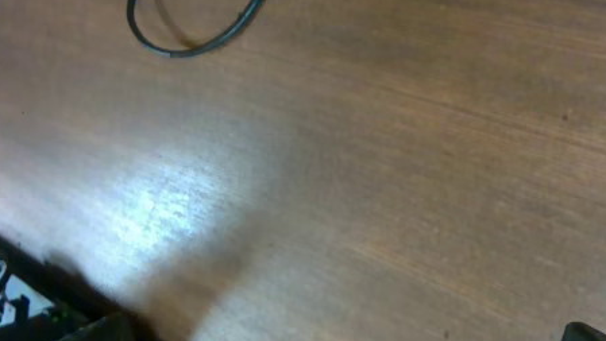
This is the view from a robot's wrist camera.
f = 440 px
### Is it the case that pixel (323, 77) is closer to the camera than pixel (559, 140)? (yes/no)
no

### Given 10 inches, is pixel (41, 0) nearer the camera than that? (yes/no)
no

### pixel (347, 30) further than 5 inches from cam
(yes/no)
yes

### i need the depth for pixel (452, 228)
9.9 inches

